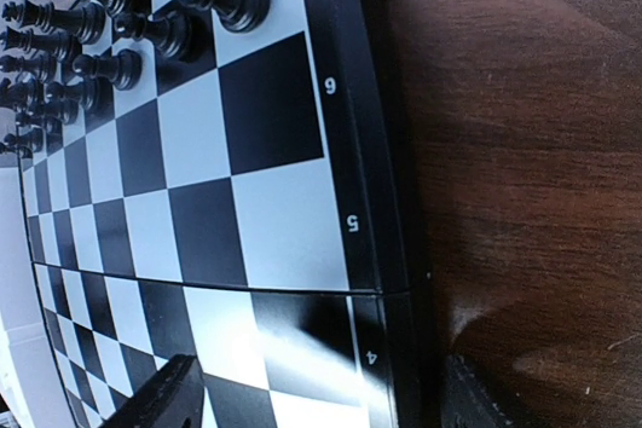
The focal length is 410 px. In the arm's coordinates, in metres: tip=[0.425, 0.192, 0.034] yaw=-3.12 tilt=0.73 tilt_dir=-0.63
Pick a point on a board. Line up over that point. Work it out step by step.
Board: pixel (219, 219)
Where the gripper would land: (331, 375)
Offset right in the picture ≈ -0.036 m
Offset up in the picture ≈ 0.038 m
Picture right, in the arm's axes = (cos(yaw), sin(yaw)) = (cos(-3.12), sin(-3.12)) = (-1.000, -0.022)
Picture up, in the arm's axes = (-sin(yaw), cos(yaw)) = (0.022, -1.000)
Move = offset right × picture right + offset up × picture up = -0.036 × (-1.000, -0.022) + 0.038 × (0.022, -1.000) = (0.037, -0.037) m
New position = tip + move = (0.425, 0.192) + (0.037, -0.037) = (0.462, 0.155) m
Length of the move = √(0.037² + (-0.037)²) = 0.052 m
Lined up before moving (within 0.02 m)? 0.052 ≥ 0.02, so no
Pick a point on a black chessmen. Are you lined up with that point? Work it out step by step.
Black chessmen: pixel (241, 4)
Where the gripper would land: (331, 375)
Offset right in the picture ≈ -0.021 m
Offset up in the picture ≈ 0.095 m
Picture right, in the arm's axes = (cos(yaw), sin(yaw)) = (cos(-3.12), sin(-3.12)) = (-1.000, -0.022)
Picture up, in the arm's axes = (-sin(yaw), cos(yaw)) = (0.022, -1.000)
Move = offset right × picture right + offset up × picture up = -0.021 × (-1.000, -0.022) + 0.095 × (0.022, -1.000) = (0.023, -0.095) m
New position = tip + move = (0.425, 0.192) + (0.023, -0.095) = (0.448, 0.097) m
Length of the move = √(0.023² + (-0.095)²) = 0.098 m
Lined up (within 0.02 m)? 0.098 ≥ 0.02, so no
